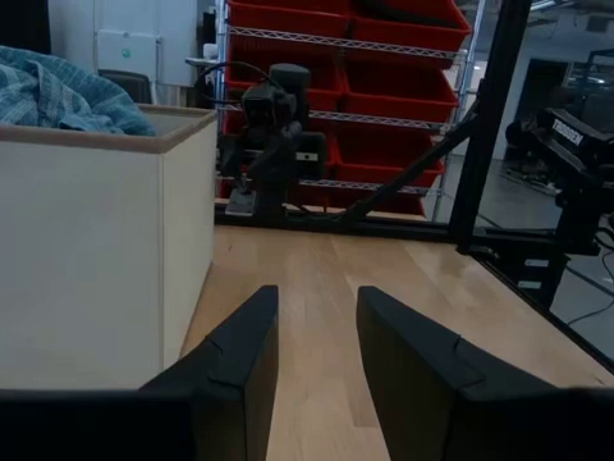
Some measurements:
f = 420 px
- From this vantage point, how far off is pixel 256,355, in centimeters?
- 6.8 centimeters.
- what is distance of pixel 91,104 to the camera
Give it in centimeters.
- 38.5 centimeters.
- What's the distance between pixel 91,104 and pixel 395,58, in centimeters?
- 178.1 centimeters.
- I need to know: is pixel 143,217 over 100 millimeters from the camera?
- Yes.
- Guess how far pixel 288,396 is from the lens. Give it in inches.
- 13.8 inches.
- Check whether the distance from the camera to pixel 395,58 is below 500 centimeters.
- Yes.
